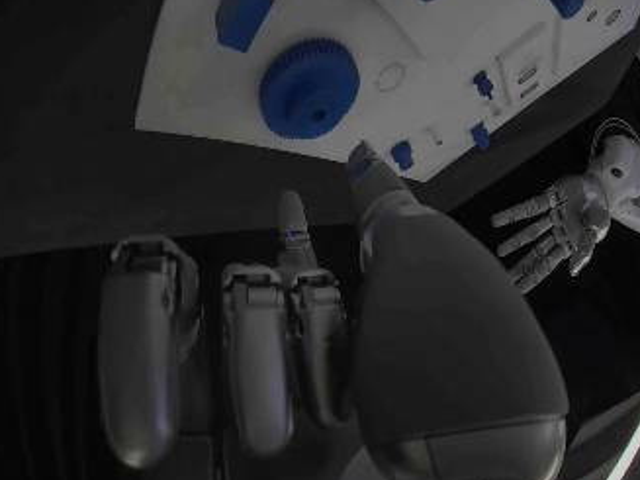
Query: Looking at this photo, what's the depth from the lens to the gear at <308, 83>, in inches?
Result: 5.0 in
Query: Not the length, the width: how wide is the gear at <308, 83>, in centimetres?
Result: 5.7 cm
